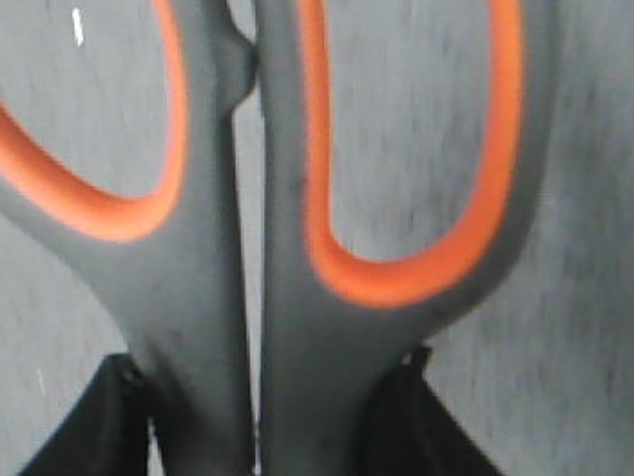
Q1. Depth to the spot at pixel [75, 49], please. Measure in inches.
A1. 15.6in.

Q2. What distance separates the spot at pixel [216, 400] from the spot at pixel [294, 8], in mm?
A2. 44mm.

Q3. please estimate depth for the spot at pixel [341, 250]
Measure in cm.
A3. 9.8cm.

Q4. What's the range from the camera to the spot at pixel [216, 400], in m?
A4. 0.100m.

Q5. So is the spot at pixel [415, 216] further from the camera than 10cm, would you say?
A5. Yes.

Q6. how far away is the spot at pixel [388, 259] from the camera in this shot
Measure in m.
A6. 0.306m.

